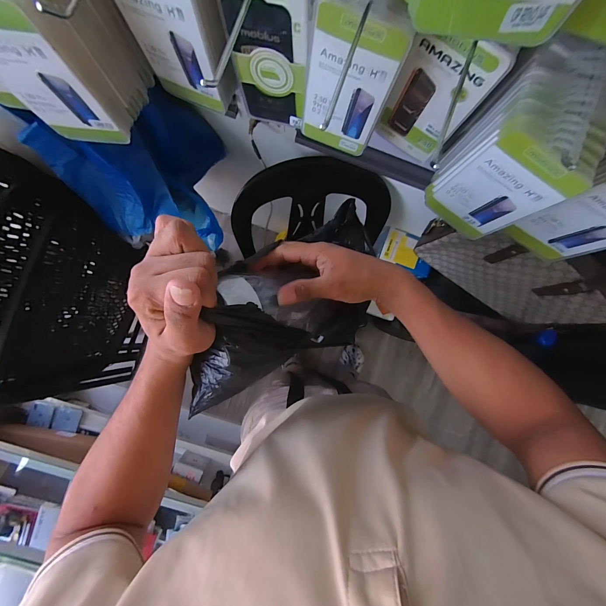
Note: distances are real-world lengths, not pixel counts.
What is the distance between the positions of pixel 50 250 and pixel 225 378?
2.339 ft

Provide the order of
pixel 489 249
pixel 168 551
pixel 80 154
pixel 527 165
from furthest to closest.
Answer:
1. pixel 489 249
2. pixel 80 154
3. pixel 527 165
4. pixel 168 551

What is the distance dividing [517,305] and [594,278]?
20.4 centimetres

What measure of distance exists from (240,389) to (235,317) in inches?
3.93

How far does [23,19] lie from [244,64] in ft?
0.611

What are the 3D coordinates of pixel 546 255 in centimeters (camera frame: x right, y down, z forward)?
(34.6, -6.8, 40.3)

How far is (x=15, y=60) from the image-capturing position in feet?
0.867

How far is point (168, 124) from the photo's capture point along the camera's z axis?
55.1 centimetres

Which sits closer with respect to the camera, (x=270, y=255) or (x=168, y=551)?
(x=168, y=551)

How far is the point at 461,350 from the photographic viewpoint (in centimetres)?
30.9

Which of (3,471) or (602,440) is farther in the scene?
(3,471)

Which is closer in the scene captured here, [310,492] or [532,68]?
[310,492]

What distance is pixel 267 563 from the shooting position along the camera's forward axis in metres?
0.173

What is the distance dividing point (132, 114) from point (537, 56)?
0.442 metres

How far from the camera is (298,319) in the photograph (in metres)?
0.335

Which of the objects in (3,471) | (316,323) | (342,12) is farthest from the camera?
(3,471)

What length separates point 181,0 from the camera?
0.816ft

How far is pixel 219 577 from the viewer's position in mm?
175

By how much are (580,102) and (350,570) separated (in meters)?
0.385

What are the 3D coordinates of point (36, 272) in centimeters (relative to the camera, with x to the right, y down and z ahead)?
(-63.0, -7.2, 67.1)

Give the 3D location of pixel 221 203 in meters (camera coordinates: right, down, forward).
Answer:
(-0.231, -0.283, 0.810)

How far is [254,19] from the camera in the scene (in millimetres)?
270

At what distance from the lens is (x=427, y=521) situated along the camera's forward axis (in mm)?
183
